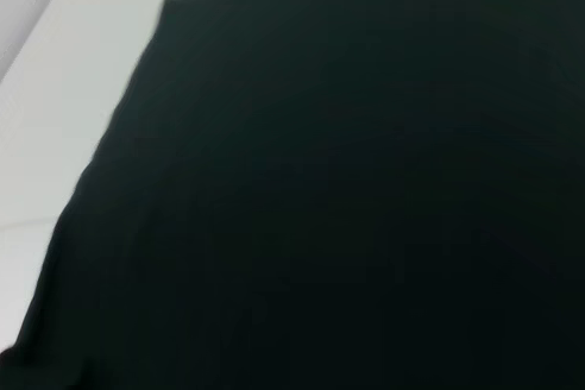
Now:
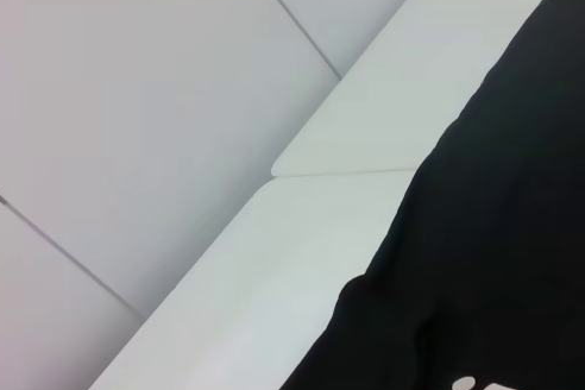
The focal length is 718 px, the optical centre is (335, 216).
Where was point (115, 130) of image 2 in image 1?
out of view
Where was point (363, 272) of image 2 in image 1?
[13, 343]
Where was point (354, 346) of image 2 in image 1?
out of view
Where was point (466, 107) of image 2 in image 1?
[99, 150]
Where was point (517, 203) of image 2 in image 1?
[149, 248]
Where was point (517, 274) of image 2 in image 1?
[153, 319]
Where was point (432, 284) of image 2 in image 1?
[79, 343]
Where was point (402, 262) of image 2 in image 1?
[51, 324]
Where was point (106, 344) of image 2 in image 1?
out of view
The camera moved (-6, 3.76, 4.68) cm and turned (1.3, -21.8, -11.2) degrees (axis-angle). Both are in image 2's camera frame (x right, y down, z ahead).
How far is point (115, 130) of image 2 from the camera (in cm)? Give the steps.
Same point in image 1: out of view, so can't triangulate
Depth by eye ~ 80.8 cm
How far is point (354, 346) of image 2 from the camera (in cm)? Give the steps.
Same point in image 1: out of view, so can't triangulate
Depth by eye ~ 48.8 cm
